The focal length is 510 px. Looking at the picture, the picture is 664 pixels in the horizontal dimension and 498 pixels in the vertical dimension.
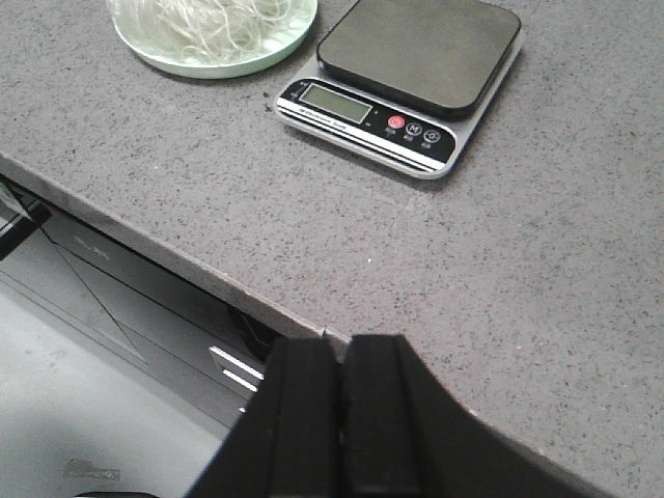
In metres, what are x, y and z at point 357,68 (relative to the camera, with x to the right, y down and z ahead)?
(0.022, -0.131, 0.400)

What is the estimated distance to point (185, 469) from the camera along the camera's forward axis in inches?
41.17

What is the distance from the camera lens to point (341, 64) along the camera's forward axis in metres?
0.40

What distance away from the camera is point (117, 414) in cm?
110.4

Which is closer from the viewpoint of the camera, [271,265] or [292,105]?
[271,265]

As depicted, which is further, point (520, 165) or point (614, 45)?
point (614, 45)

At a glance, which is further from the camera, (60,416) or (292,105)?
(60,416)

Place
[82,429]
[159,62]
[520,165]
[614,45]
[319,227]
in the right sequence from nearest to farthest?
1. [319,227]
2. [520,165]
3. [159,62]
4. [614,45]
5. [82,429]

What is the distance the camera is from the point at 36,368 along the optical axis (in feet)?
3.81

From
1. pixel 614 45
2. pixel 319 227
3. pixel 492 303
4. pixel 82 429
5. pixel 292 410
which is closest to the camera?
pixel 292 410

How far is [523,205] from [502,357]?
0.391 ft

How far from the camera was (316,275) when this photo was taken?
13.33 inches

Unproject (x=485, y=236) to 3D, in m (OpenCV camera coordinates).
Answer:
(0.109, -0.001, 0.357)

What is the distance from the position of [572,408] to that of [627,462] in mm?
37

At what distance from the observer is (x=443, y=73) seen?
398 millimetres

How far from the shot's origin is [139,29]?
0.45m

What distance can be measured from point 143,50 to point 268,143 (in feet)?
0.48

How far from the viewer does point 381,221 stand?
14.30 inches

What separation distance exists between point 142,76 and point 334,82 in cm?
17.0

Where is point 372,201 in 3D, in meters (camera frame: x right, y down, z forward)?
(0.032, -0.026, 0.372)

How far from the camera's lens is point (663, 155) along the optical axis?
40.0 centimetres

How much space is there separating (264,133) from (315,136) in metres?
0.04

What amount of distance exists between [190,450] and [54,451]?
0.28 meters
